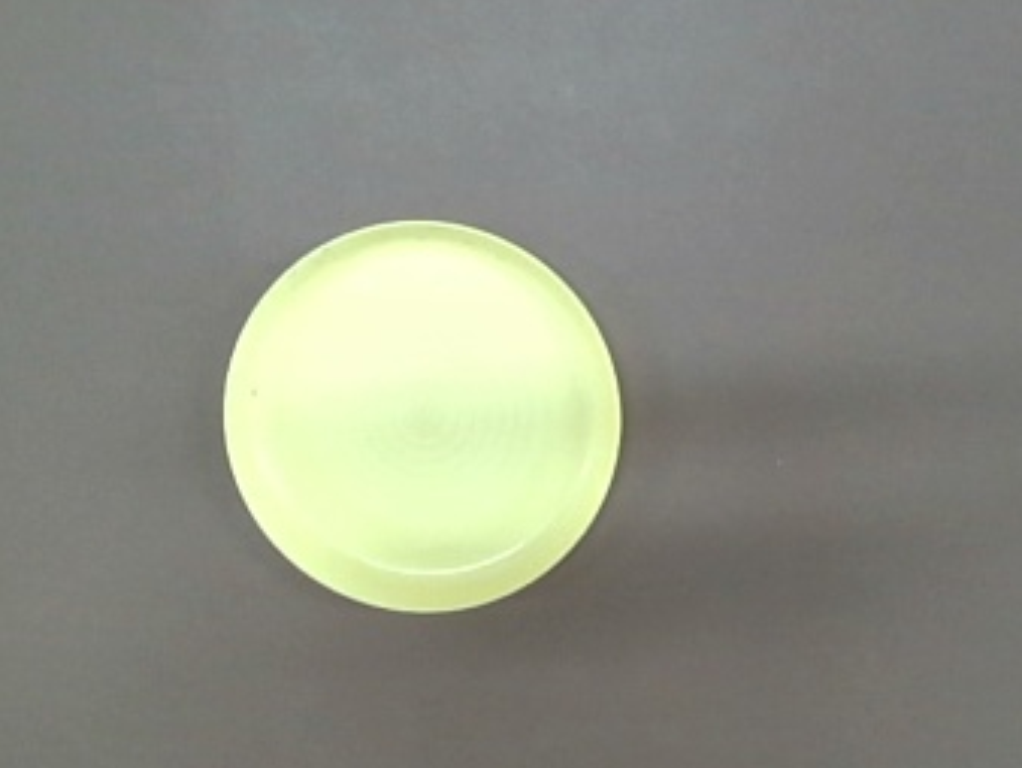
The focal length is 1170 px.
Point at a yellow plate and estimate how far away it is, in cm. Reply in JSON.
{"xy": [421, 394], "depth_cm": 55.7}
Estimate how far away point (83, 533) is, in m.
0.576
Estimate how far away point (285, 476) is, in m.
0.562
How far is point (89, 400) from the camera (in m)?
0.566
